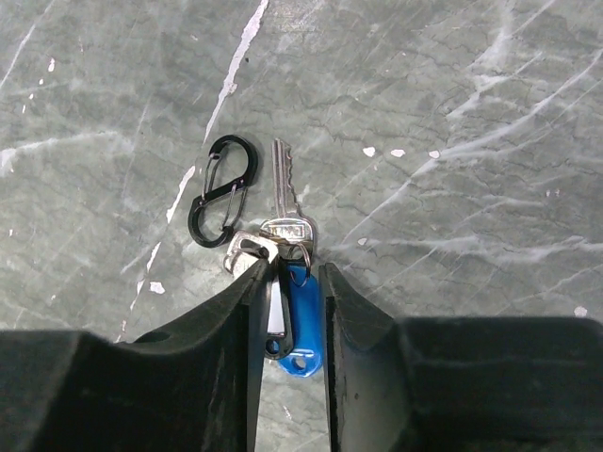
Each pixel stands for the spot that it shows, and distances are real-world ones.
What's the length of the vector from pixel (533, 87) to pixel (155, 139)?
roughly 15.8 centimetres
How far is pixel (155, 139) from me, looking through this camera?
Around 17.5 centimetres.
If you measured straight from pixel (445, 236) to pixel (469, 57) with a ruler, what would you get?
It comes to 6.5 centimetres.
